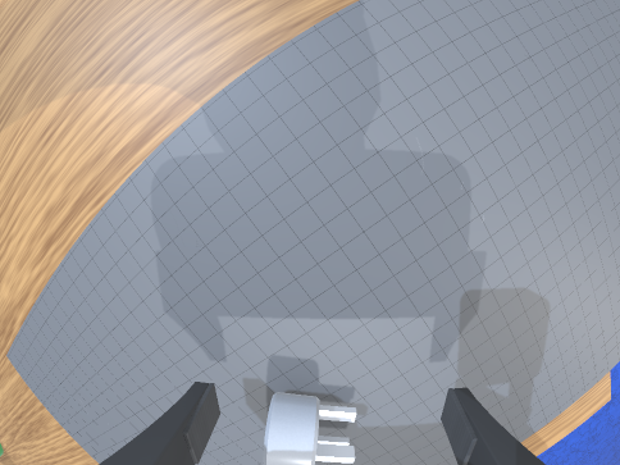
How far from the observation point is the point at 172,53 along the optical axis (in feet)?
0.403

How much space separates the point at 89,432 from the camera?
167mm

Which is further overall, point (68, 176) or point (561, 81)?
point (68, 176)

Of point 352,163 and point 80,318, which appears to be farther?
point 80,318

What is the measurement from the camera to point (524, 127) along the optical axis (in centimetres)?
11.9

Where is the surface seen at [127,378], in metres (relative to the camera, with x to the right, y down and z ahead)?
(-0.109, 0.083, 0.153)

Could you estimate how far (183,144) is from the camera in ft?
0.425

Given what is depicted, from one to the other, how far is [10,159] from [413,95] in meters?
0.230

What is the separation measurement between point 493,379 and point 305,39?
192 mm

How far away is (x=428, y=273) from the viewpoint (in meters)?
0.133

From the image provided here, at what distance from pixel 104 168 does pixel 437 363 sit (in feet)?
0.625

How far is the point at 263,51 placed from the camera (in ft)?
0.398

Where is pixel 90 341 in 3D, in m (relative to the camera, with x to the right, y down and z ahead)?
(-0.131, 0.061, 0.151)

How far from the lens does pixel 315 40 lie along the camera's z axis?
0.391ft

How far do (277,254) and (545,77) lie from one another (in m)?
0.155

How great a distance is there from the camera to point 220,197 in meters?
0.133

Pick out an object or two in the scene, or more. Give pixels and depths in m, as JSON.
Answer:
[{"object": "plug", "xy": [300, 437], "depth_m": 0.112}]
